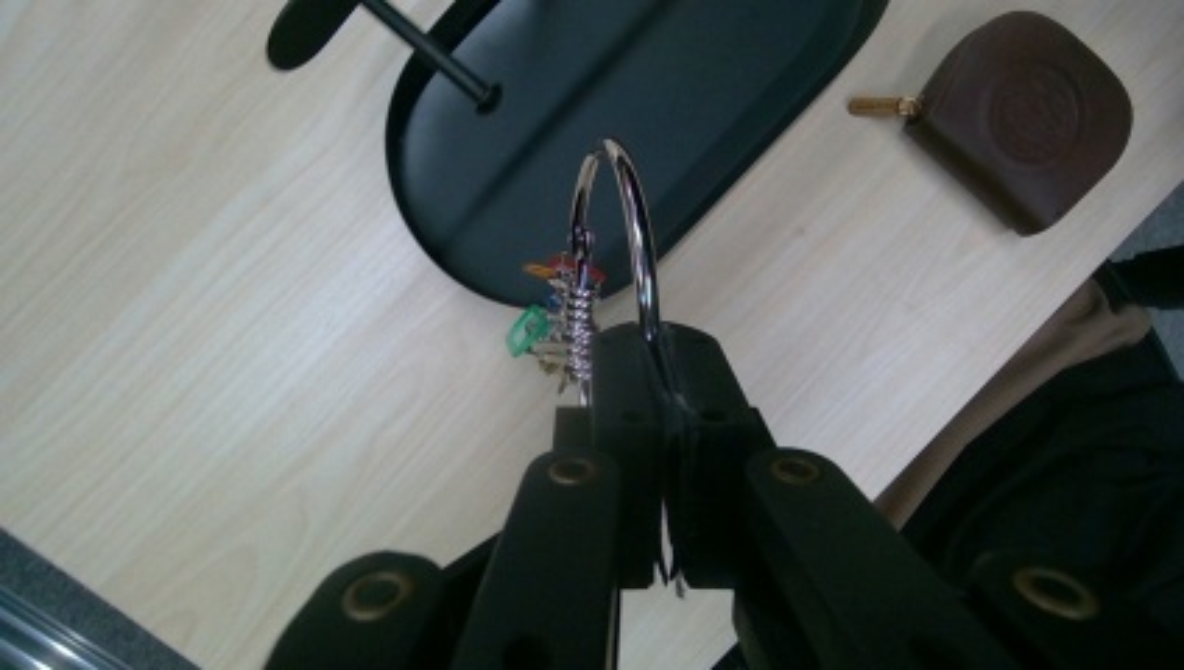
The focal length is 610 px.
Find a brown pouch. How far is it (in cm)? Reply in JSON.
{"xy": [1017, 113], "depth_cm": 31.9}
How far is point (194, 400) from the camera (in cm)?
31.3
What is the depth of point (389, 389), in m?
0.32
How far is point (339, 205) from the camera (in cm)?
31.0
